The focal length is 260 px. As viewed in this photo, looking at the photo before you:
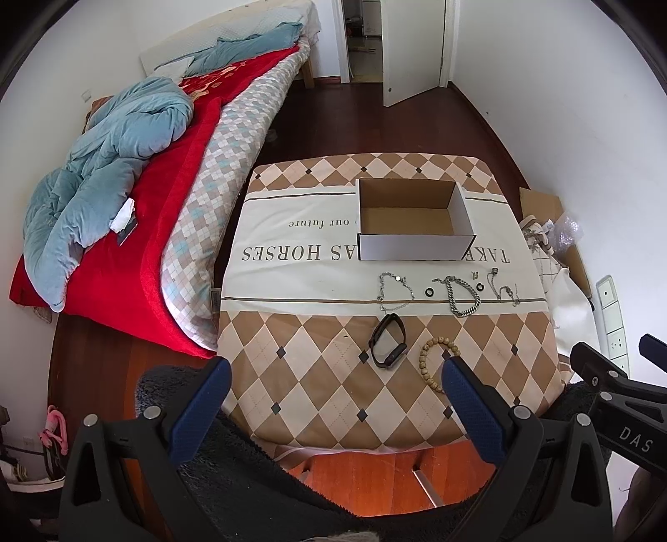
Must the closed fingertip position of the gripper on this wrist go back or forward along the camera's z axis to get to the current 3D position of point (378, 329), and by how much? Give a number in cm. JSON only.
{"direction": "forward", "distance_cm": 22.4}

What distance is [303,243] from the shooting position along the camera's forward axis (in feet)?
1.439

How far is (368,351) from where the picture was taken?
34.8 cm

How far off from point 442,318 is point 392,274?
0.336ft

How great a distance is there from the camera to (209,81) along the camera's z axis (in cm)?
100.5

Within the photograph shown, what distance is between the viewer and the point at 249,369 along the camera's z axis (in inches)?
13.74

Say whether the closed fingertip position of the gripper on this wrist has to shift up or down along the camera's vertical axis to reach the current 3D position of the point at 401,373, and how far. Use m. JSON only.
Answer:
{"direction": "down", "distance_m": 0.090}

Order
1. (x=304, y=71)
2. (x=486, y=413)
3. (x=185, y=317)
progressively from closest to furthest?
1. (x=486, y=413)
2. (x=185, y=317)
3. (x=304, y=71)

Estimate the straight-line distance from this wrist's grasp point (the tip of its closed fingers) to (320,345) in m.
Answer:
0.235

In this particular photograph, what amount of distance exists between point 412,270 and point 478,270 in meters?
0.120

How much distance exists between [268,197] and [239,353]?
0.318 meters

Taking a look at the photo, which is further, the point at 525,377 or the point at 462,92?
the point at 462,92

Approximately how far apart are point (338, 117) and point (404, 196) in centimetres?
134.2

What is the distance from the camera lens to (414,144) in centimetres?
122.0

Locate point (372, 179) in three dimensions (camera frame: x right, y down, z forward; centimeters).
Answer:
(6.2, -17.3, 40.3)

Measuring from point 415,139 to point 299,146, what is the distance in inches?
26.10

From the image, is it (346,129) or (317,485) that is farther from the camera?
(346,129)

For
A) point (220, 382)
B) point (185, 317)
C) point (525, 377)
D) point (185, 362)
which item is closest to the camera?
point (220, 382)

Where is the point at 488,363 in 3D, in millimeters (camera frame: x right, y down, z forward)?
(227, 119, 319)

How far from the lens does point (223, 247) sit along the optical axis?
0.561 meters

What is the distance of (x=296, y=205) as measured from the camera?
1.575 ft

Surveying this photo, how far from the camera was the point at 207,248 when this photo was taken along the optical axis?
48.9cm

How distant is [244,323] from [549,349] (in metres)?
0.511

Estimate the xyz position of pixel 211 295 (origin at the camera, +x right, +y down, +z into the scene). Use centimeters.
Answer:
(-24.8, 2.5, 46.8)

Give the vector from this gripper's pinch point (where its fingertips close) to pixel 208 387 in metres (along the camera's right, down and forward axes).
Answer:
(-0.048, 0.005, -0.047)

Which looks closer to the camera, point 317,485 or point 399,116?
point 317,485

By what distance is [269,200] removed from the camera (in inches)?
19.51
